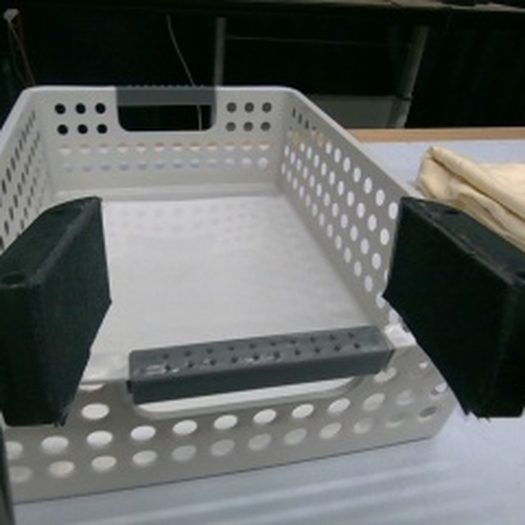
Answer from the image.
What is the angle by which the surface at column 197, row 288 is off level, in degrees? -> 2
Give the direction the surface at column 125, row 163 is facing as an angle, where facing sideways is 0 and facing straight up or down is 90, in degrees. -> 7
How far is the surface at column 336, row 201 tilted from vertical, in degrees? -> 3
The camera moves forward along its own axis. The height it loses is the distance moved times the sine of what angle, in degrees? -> 32
